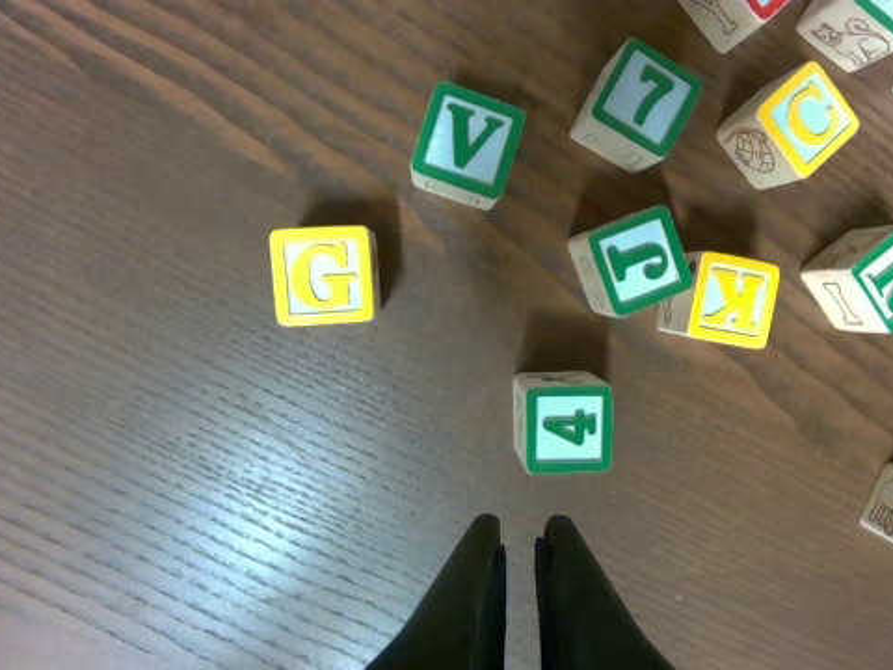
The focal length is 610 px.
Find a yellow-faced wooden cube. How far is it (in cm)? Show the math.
Pixel: (322, 257)
Edge pixels: (273, 278), (375, 273)
Size in pixels = √((375 − 273)² + (278 − 273)²) = 102 px
True size ≈ 3.1 cm
Depth = focal length × true size / size in pixels = 610 × 3.1 / 102 = 18.5 cm
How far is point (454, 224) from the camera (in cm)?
22.3
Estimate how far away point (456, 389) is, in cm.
22.9
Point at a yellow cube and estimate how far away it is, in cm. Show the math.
Pixel: (720, 313)
Edge pixels: (711, 341), (726, 255)
Size in pixels = √((726 − 711)² + (341 − 255)²) = 87 px
True size ≈ 3.0 cm
Depth = focal length × true size / size in pixels = 610 × 3.0 / 87 = 21.0 cm
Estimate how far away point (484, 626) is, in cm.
7.1
